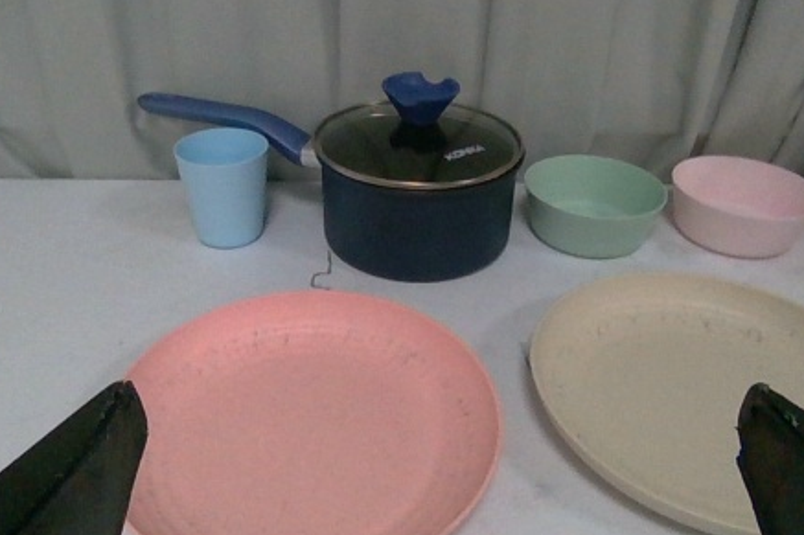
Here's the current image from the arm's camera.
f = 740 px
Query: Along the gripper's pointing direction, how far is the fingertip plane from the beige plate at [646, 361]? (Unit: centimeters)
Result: Close to 30.6 centimeters.
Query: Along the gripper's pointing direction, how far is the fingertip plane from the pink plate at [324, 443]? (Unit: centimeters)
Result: Close to 23.5 centimeters.
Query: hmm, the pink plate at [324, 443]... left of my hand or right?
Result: Left, no doubt.
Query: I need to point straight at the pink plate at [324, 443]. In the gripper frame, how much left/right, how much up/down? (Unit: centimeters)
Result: Shift 2.8 centimeters left and 25.3 centimeters down.
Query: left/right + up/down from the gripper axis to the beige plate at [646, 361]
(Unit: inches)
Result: It's 7.3 inches right and 9.8 inches down.
